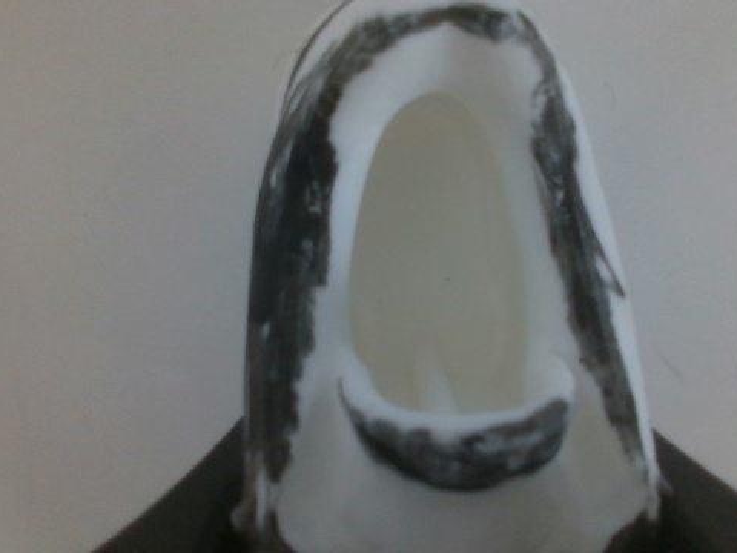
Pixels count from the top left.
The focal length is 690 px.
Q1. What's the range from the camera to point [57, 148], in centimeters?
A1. 13.4

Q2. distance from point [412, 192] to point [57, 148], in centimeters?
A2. 6.7

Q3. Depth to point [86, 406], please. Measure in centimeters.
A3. 13.9

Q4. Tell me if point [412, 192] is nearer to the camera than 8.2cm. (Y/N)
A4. N

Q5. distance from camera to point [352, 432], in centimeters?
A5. 7.6

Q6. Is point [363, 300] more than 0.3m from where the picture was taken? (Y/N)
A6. N

